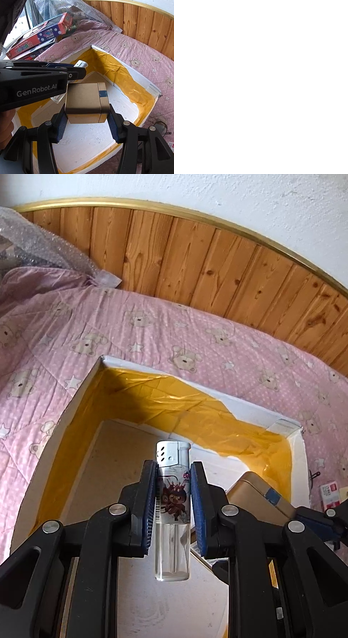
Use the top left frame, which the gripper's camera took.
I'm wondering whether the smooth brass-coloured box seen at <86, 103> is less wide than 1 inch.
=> nope
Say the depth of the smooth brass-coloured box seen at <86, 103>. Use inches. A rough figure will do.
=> approximately 4 inches
